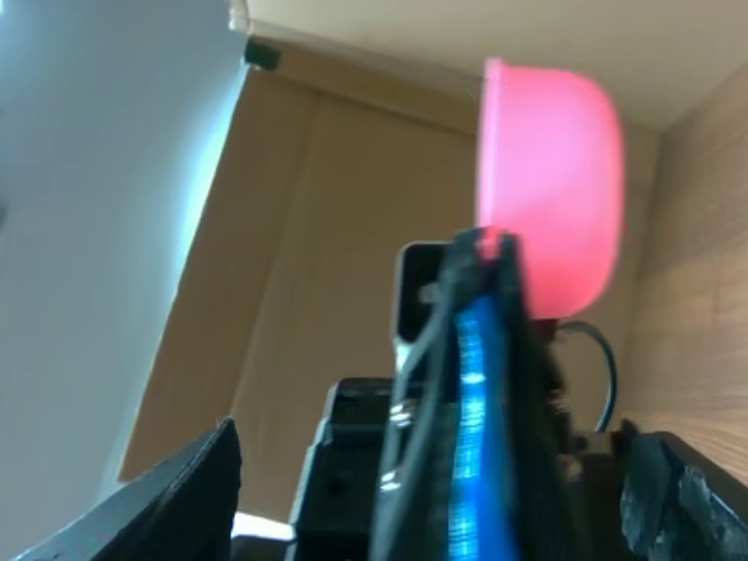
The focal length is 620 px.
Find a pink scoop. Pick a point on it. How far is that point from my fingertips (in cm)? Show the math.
Where the fingertips would meet: pixel (440, 459), depth ≈ 9.5 cm
Pink scoop: pixel (552, 134), depth ≈ 14.9 cm
Forward = object depth − fingertip depth = 14.9 − 9.5 = 5.4 cm
Right of the fingertips ≈ 2.7 cm
Down from the fingertips ≈ -5.8 cm
Distance = √(forward² + right² + down²) = √(5.4² + 2.7² + (-5.8)²) = 8.4 cm
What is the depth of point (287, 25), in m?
1.082
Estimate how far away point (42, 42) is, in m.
2.265
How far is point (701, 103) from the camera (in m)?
0.987
